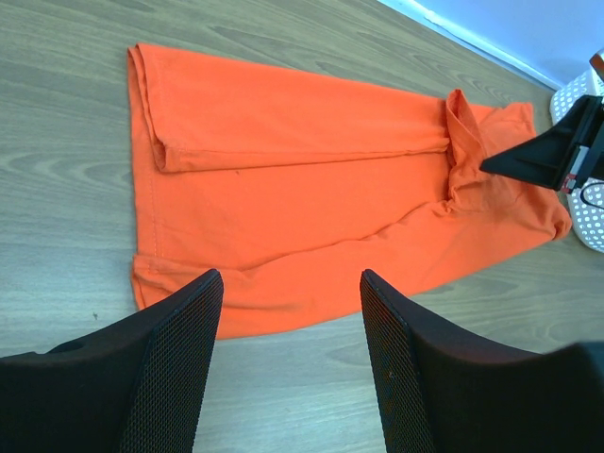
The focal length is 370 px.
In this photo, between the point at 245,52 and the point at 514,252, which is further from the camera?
the point at 514,252

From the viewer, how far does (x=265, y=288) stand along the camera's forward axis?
311mm

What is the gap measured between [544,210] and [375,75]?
34.5 centimetres

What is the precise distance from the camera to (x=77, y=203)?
10.54 inches

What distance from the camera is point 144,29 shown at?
324 millimetres

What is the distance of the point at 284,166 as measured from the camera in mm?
363

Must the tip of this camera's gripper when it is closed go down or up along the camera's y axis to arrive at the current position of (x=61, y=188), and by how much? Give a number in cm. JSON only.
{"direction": "up", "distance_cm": 4.8}

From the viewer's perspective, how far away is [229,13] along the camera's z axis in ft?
1.23

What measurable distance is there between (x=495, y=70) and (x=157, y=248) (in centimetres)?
62.1

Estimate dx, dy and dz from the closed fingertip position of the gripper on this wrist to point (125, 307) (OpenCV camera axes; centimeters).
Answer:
(-12.5, 3.9, 11.9)

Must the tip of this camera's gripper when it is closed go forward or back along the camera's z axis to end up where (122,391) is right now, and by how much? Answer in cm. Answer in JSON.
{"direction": "back", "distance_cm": 8.2}

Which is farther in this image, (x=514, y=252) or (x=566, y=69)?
(x=566, y=69)

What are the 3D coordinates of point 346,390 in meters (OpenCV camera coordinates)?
(0.039, 0.148, 0.343)

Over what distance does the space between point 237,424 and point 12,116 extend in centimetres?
28.1

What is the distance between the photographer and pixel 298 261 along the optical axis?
0.34m

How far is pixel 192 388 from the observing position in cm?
10.9

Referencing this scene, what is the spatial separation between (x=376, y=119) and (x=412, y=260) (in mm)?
169

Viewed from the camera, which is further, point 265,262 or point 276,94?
point 276,94

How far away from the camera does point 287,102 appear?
0.38m

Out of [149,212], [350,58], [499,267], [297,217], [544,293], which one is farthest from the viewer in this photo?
[544,293]

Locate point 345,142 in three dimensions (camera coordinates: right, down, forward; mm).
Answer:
(44, -96, 401)

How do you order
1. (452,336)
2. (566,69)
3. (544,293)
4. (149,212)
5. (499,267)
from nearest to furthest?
1. (452,336)
2. (149,212)
3. (499,267)
4. (544,293)
5. (566,69)

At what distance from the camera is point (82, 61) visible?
292 mm

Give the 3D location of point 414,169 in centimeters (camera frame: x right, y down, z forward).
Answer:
(13.6, -7.7, 45.7)

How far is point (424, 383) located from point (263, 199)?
28.7 centimetres

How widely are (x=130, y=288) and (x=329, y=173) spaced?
22.0cm

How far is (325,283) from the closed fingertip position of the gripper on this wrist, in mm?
199
